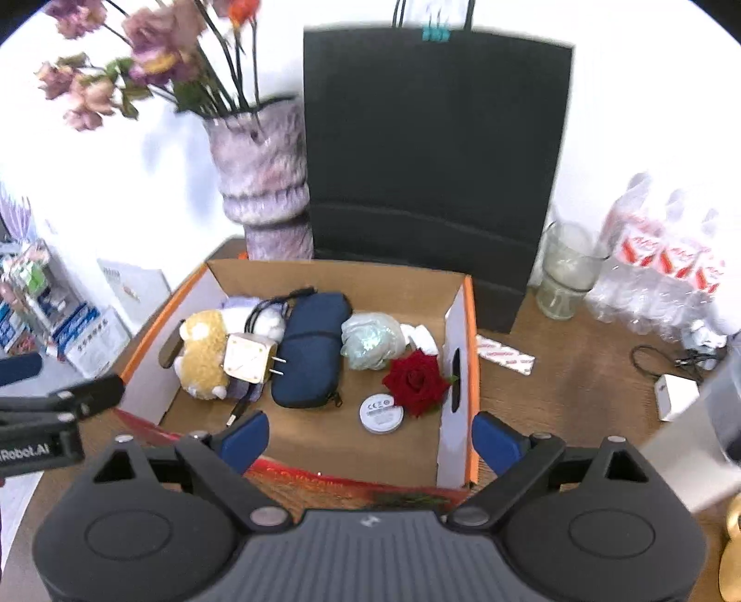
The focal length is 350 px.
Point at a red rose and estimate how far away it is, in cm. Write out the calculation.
Location: (415, 383)
Opposite edges: (403, 358), (431, 408)
Span in pixels = √((431 - 403)² + (408 - 358)²) = 57 px
Physical span ≈ 5.3 cm
Depth = focal length · physical span / span in pixels = 350 · 5.3 / 57 = 32.5 cm
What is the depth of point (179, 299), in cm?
35.3
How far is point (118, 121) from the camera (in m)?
0.467
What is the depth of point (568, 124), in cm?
28.7
